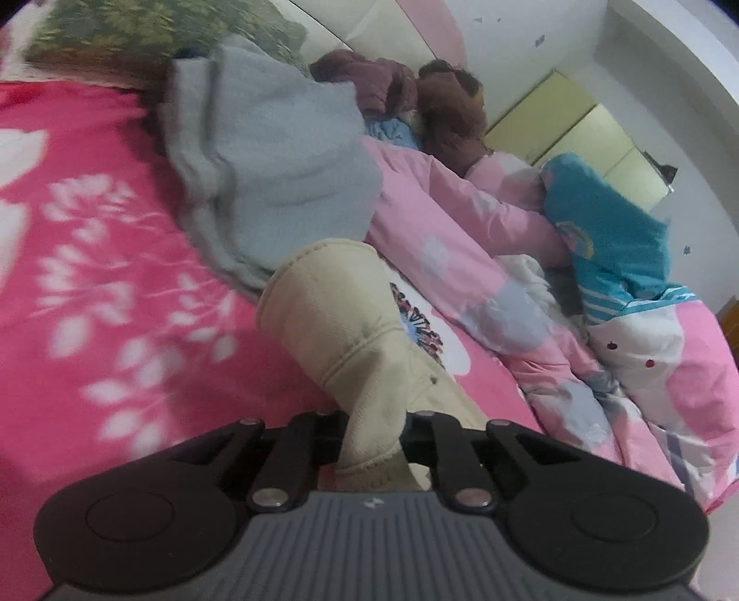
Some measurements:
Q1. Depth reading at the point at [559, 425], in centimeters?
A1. 50.4 centimetres.

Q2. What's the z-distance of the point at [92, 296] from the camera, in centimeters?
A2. 13.4 centimetres.

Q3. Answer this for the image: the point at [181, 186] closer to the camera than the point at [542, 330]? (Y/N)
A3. Y.

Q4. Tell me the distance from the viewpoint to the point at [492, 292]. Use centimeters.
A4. 50.5 centimetres.

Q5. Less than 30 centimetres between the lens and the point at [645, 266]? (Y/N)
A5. N.

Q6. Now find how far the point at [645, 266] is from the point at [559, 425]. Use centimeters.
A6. 38.7 centimetres.

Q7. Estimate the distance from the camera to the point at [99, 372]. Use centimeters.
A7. 11.9 centimetres.

